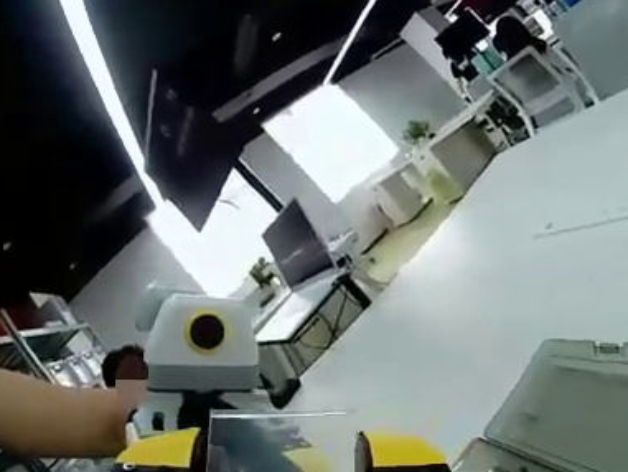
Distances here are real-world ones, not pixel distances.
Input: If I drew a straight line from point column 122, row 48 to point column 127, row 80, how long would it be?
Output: 0.36 m
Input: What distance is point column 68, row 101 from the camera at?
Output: 2.06 m
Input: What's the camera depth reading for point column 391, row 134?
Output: 5.34 m
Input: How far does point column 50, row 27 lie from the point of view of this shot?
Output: 1.43 m
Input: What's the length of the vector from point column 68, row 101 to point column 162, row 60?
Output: 0.93 m
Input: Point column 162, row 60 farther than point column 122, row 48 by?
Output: 0.47 m
